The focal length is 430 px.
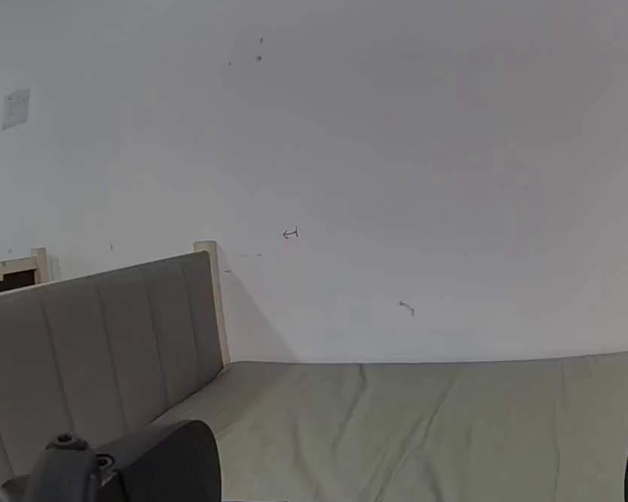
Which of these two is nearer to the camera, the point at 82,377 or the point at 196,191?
the point at 82,377

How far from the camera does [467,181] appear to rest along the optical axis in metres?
1.100

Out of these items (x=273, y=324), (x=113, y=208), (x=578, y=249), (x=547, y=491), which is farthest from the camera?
(x=113, y=208)

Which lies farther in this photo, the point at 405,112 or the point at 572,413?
the point at 405,112

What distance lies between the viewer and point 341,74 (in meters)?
1.179

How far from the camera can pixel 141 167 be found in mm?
1424

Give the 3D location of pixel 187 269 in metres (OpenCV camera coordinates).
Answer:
(-0.358, 0.053, 1.181)

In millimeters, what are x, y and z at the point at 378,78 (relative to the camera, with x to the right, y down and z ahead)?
(169, -493, 1146)

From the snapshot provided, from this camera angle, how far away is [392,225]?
1.178 m

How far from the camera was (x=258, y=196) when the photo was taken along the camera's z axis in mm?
1296

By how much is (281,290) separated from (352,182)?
0.389 meters

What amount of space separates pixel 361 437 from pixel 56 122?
1639mm

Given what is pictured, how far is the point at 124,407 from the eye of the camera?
2.889 feet

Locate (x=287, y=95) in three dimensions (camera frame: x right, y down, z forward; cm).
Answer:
(-9.2, -46.1, 123.6)

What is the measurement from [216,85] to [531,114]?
3.181 feet

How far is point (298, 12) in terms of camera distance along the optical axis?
1.201 meters

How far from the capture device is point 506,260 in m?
1.087

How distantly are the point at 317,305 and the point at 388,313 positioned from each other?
215 mm

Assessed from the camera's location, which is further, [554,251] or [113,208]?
[113,208]

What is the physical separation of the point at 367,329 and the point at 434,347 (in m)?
0.204

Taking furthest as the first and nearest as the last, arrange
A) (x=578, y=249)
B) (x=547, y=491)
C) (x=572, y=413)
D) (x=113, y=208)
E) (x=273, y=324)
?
(x=113, y=208), (x=273, y=324), (x=578, y=249), (x=572, y=413), (x=547, y=491)

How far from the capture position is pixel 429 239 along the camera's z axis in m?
1.150

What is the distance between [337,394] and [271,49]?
101.6 cm
